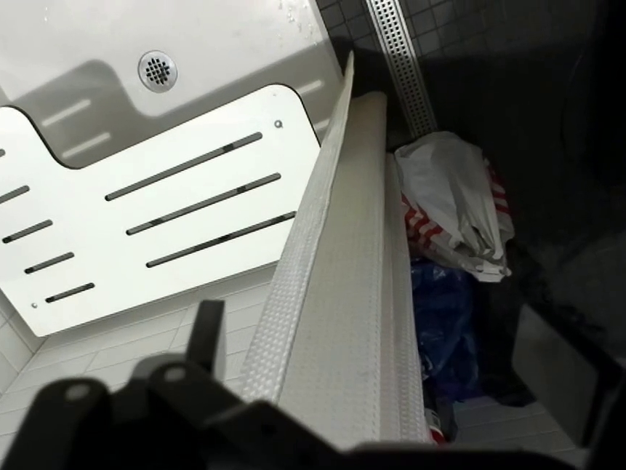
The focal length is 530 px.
> Is the drain lost if only the left half of the frame is kept?
no
> To put the drain dead centre, is aiming the camera a bit more to the left the correct fix?
yes
